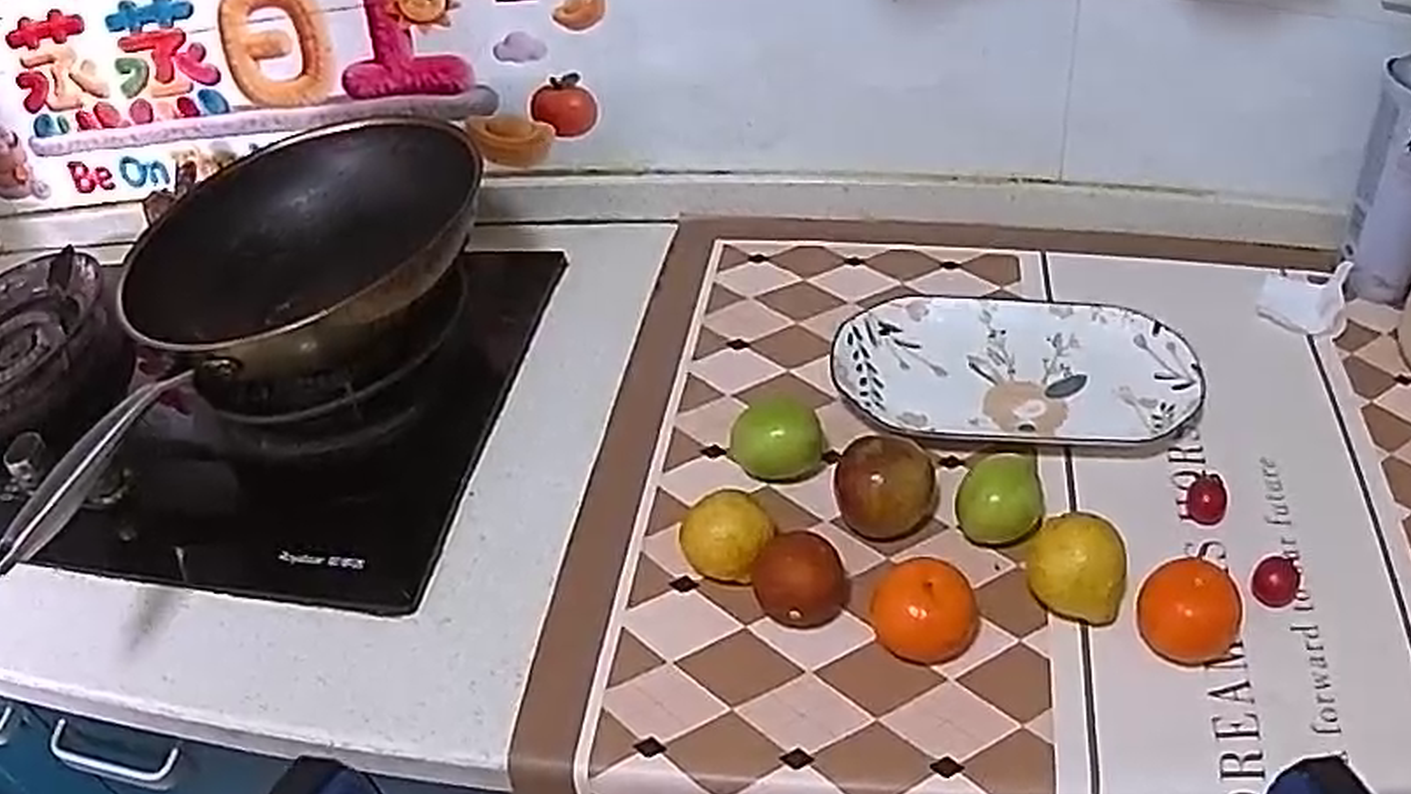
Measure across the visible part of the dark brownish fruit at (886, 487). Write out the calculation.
True size: about 6.9 cm
Opposite edges: (886, 434), (886, 541)
Size in pixels = 541 - 434 = 107 px
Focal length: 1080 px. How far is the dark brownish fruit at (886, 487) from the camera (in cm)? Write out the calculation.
Depth = focal length * true size / size in pixels = 1080 * 6.9 / 107 = 69.6 cm
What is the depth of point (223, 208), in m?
0.821
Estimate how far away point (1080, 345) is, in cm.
83.7
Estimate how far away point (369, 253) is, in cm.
84.4
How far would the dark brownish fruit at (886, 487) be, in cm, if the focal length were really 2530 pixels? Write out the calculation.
Depth = focal length * true size / size in pixels = 2530 * 6.9 / 107 = 163.1 cm
